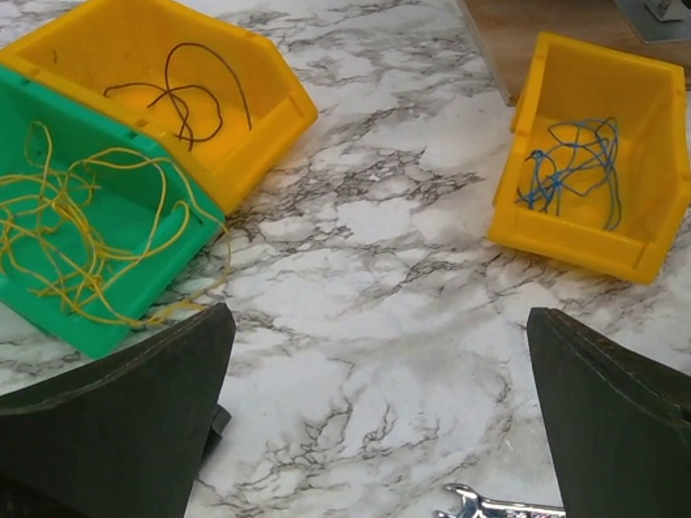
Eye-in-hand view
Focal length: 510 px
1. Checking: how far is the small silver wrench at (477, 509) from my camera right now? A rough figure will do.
approx. 29 centimetres
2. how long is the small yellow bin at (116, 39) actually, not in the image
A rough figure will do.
approx. 18 centimetres
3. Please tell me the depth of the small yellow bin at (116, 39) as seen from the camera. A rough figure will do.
approx. 40 centimetres
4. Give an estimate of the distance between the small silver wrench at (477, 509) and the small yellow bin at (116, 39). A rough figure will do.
approx. 43 centimetres
